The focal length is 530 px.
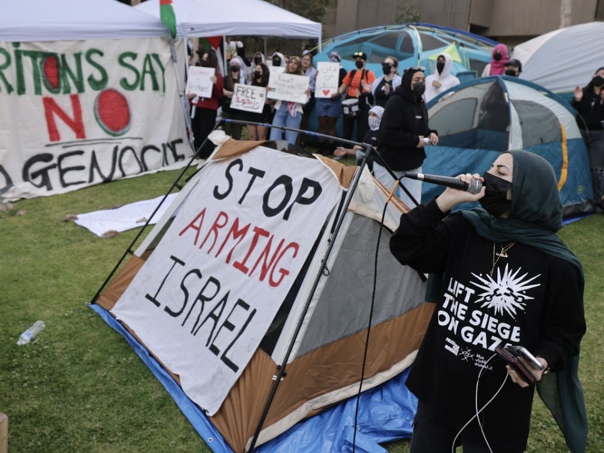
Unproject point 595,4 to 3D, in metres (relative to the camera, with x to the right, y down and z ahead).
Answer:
(10.23, -7.72, 18.59)

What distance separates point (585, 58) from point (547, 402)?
9185mm

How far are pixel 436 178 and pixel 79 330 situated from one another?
3.17 metres

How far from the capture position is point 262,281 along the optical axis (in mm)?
3152

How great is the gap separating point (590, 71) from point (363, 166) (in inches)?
326

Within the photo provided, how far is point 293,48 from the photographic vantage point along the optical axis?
21000 mm

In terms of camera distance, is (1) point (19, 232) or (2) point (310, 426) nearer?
(2) point (310, 426)

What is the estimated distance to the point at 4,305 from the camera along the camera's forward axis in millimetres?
4352

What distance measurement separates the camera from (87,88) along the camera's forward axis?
7.92 meters

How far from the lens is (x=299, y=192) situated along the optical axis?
128 inches

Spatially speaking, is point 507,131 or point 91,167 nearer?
point 507,131

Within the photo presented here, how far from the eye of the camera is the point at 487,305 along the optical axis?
6.31 feet

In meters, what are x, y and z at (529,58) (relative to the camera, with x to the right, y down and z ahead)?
(4.41, -3.26, 10.32)

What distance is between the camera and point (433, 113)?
6.93m

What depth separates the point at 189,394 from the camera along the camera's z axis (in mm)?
3180

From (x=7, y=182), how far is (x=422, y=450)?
695 centimetres

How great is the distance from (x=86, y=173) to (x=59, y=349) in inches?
185

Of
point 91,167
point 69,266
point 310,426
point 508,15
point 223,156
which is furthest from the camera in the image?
point 508,15

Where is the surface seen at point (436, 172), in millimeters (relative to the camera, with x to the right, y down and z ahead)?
(1660, -666, 6562)

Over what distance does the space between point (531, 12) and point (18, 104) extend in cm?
1941

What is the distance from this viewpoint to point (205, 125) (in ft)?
29.8

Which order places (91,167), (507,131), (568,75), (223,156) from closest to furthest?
(223,156), (507,131), (91,167), (568,75)
